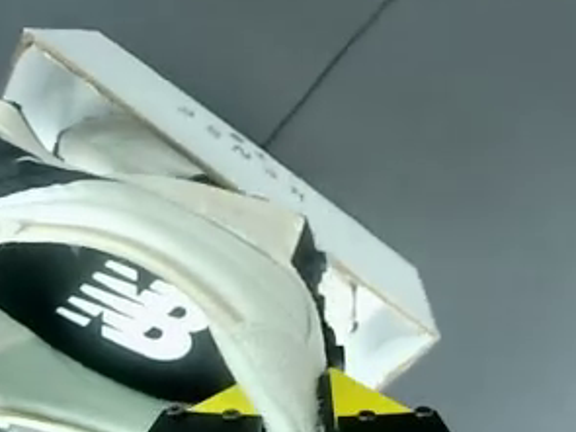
[INFO] estimated depth of the spot at (x=434, y=241) (centimeters): 36
[INFO] direct distance the white shoebox at (x=243, y=157)–the spot at (x=434, y=241) (centimeters): 19
[INFO] distance camera to the spot at (x=469, y=200) (centimeters): 34
[INFO] the white shoebox at (x=243, y=157) camera depth (centimeters): 30
[INFO] range the spot at (x=438, y=147) to the spot at (x=424, y=219) (centimeters): 7
[INFO] depth of the spot at (x=299, y=94) (centimeters): 33
[INFO] 3D distance between the spot at (x=485, y=16) and the spot at (x=469, y=200) (centimeters): 16
[INFO] viewer distance to the spot at (x=438, y=147) (centimeters): 33
